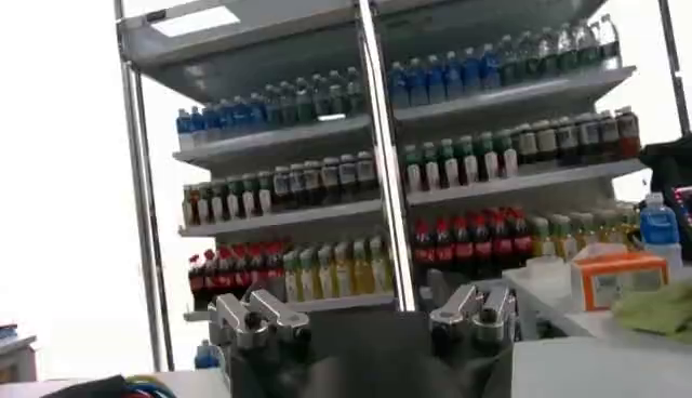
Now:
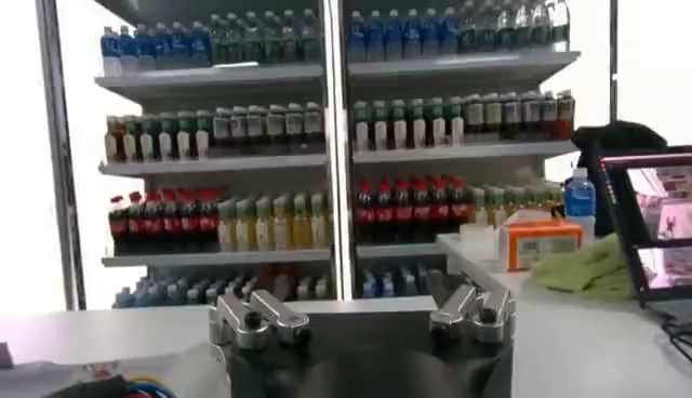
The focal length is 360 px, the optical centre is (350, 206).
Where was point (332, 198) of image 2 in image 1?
[390, 241]
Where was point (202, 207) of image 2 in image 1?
[269, 259]
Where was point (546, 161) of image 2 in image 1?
[614, 181]
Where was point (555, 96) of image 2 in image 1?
[613, 115]
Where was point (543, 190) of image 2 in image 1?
[615, 213]
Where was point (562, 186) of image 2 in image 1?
[636, 209]
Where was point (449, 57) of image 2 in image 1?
[492, 92]
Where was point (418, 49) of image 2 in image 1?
[460, 88]
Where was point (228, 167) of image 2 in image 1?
[290, 220]
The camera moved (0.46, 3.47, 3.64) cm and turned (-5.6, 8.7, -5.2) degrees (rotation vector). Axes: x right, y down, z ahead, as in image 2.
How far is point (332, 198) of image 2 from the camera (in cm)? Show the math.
In image 1: (390, 241)
Lens distortion: small
With the camera's turn undone = (390, 241) rotated by (5.6, -8.7, 5.2) degrees = (333, 207)
Disparity in y = 207 − 198 = 9 px, too small to triangulate
Depth ≈ 123.3 cm
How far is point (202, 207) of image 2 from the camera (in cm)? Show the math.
In image 1: (269, 259)
Lens distortion: small
With the camera's turn undone = (269, 259) rotated by (5.6, -8.7, 5.2) degrees = (207, 215)
Disparity in y = 215 − 207 = 8 px, too small to triangulate
Depth ≈ 138.4 cm
